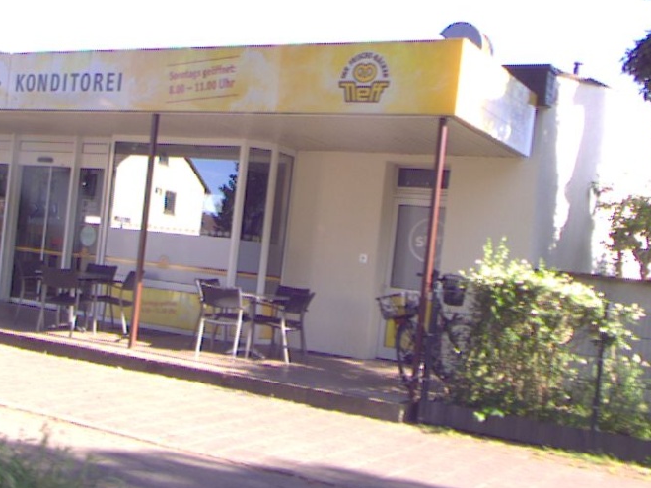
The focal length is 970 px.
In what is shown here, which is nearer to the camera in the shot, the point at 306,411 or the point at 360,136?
the point at 306,411

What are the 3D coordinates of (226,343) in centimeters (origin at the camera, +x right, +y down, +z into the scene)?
(-122, 116, 1174)

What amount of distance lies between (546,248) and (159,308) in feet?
16.9

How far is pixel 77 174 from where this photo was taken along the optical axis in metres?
14.4

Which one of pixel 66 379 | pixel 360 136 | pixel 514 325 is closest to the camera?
pixel 514 325

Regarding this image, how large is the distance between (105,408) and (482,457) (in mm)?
3247

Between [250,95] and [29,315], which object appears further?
[29,315]

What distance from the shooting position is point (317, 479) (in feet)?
21.9

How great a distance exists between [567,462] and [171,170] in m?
8.47

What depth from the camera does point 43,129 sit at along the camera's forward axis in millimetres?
13781

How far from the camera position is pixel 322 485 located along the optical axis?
6.51m

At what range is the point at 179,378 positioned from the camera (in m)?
10.3

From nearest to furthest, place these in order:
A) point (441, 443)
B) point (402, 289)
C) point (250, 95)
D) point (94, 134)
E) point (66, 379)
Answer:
point (441, 443) < point (66, 379) < point (250, 95) < point (402, 289) < point (94, 134)

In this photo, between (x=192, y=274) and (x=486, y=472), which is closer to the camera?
(x=486, y=472)

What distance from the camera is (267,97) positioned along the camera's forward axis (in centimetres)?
1036

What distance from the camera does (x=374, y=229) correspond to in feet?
41.5

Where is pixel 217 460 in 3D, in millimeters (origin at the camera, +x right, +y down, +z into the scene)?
(-786, 1512, 6929)

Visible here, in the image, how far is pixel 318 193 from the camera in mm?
13086

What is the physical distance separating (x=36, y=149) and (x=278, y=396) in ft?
23.3

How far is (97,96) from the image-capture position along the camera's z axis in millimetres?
11526

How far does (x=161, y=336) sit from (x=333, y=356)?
2.29m

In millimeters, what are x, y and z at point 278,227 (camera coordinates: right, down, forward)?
(-664, -217, 13324)

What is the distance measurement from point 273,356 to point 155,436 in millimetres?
4490
